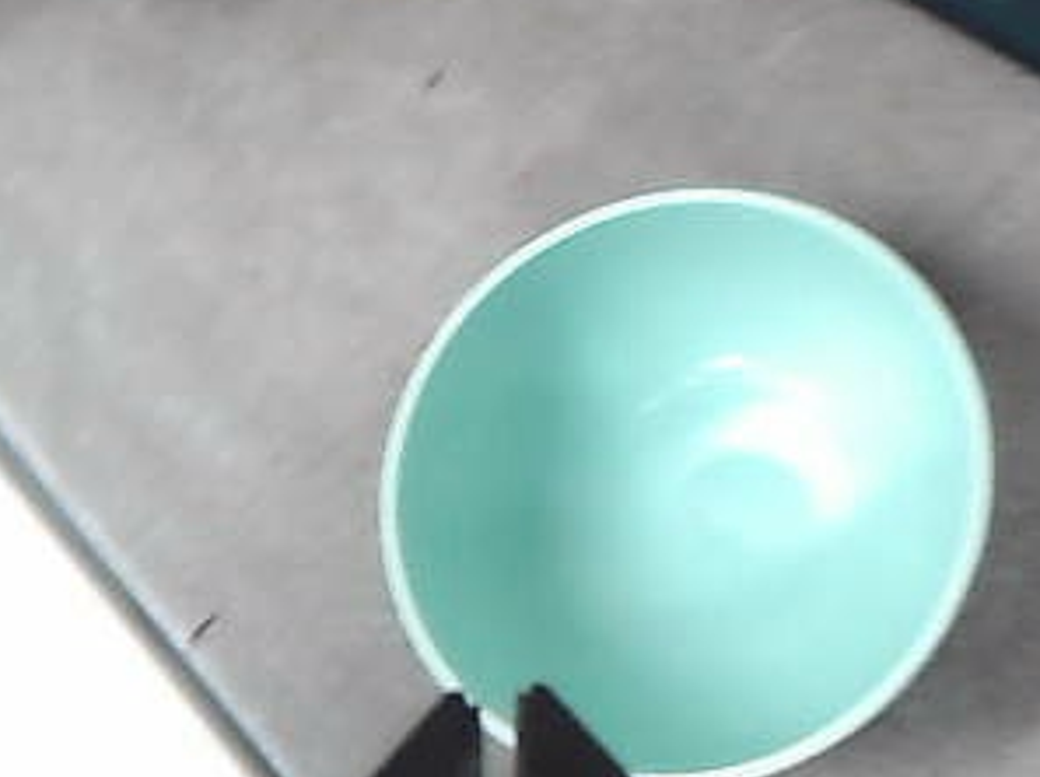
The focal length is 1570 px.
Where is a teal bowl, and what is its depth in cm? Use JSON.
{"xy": [691, 446], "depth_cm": 36.1}
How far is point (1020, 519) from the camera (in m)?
0.332
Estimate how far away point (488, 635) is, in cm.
32.5
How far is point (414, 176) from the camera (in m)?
0.423
